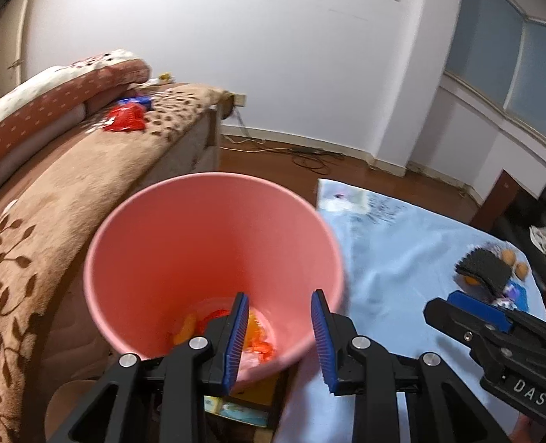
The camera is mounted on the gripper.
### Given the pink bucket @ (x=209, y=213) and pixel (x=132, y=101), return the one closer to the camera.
The pink bucket @ (x=209, y=213), I think.

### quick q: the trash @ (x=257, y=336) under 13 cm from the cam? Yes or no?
no

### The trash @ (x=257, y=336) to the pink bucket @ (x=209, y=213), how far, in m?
Roughly 0.191 m in a straight line.

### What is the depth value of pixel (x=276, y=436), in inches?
It's roughly 4.7 in from the lens.

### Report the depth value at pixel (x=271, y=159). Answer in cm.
It's about 146.4 cm away.

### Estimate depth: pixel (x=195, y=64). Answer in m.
Around 1.321 m.

